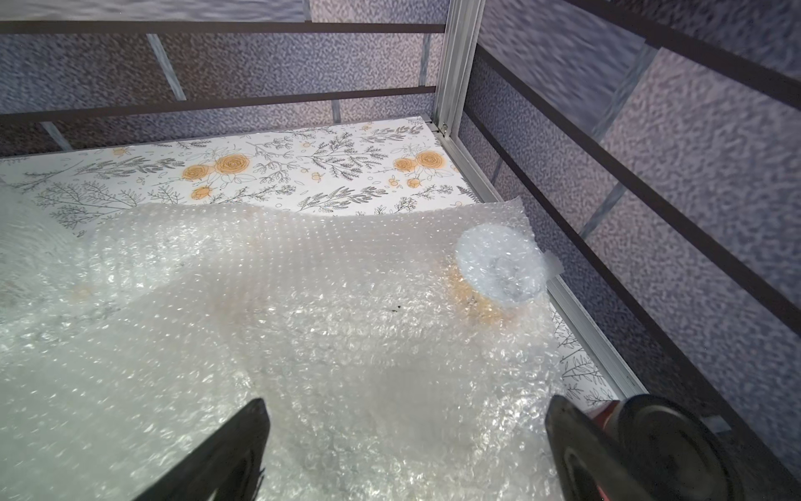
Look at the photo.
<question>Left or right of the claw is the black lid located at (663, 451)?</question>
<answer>Going by the photo, right.</answer>
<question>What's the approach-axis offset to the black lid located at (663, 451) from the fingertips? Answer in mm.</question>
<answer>20 mm along the approach axis.</answer>
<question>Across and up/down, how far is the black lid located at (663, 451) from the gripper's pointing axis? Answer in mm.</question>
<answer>Shift 125 mm right and 54 mm down.</answer>
